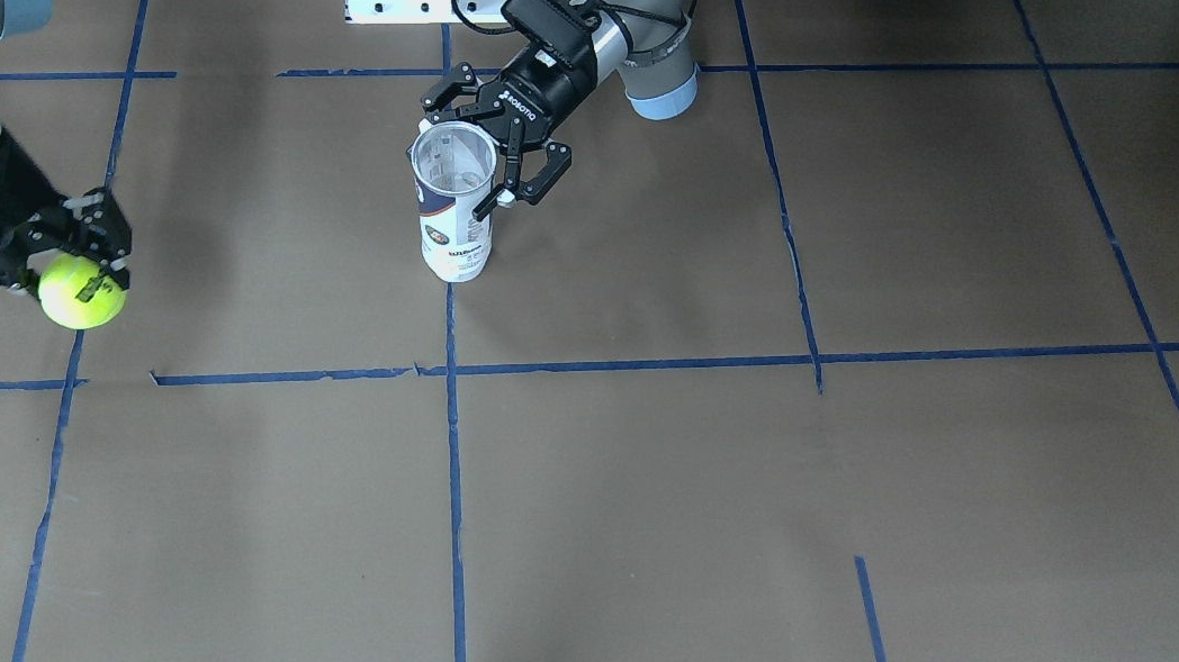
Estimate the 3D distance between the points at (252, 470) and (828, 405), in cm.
61.0
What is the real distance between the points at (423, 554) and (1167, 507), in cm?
77.2
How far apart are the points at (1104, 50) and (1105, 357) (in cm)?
46.8
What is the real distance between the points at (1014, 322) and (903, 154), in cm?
23.8
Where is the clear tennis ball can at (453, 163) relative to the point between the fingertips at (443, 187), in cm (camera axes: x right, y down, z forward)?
0.6, -3.0, 5.4
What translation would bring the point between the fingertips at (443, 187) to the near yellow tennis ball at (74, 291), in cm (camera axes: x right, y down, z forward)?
-30.9, 9.6, -5.9
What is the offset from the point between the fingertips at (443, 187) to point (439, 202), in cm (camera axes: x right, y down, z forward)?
-0.3, 1.6, -1.1
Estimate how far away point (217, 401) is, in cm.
81.3
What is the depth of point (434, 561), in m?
0.755
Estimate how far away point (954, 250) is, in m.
0.922
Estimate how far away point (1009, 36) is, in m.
1.066
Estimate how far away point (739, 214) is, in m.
0.927
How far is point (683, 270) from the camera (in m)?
0.893
